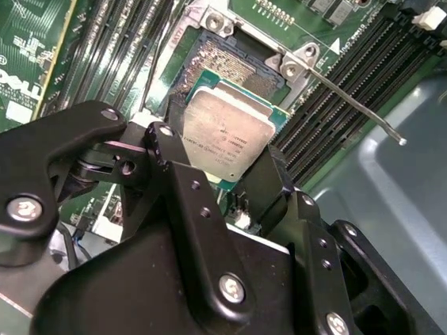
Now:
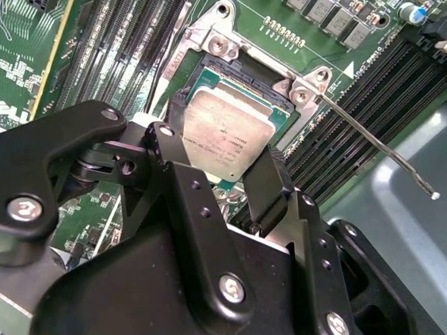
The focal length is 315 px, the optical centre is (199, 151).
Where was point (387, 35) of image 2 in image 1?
[369, 13]
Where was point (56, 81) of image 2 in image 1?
[67, 54]
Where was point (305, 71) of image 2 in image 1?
[294, 47]
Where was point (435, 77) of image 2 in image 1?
[414, 52]
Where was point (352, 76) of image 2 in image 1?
[338, 52]
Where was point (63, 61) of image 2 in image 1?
[74, 35]
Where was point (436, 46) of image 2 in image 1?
[412, 21]
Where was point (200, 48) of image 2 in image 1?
[199, 25]
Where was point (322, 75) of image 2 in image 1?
[310, 51]
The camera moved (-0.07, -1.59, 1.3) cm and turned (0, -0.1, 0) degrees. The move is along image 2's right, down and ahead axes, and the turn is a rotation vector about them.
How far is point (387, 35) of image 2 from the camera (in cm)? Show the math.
Same point in image 1: (369, 13)
Lens distortion: small
Corrected for the turn = (369, 13) rotated by (0, 0.1, 0) degrees = (370, 13)
Parallax in y = 13 − 35 = -22 px
Pixels from centre = 13 − 151 = -138 px
Depth = (focal length × move down − pixels from centre × move ahead) / parallax = (315 × (-1.59) − (-138) × 1.3) / (-22) = (-500.85 − (-179.4)) / (-22) = -321.45 / (-22) = 14.6 cm
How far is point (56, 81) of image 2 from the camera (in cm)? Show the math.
Same point in image 1: (67, 54)
Lens distortion: small
Corrected for the turn = (67, 54) rotated by (0, 0.1, 0) degrees = (68, 54)
Parallax in y = 54 − 81 = -27 px
Pixels from centre = 54 − 151 = -97 px
Depth = (focal length × move down − pixels from centre × move ahead) / parallax = (315 × (-1.59) − (-97) × 1.3) / (-27) = (-500.85 − (-126.1)) / (-27) = -374.75 / (-27) = 13.9 cm
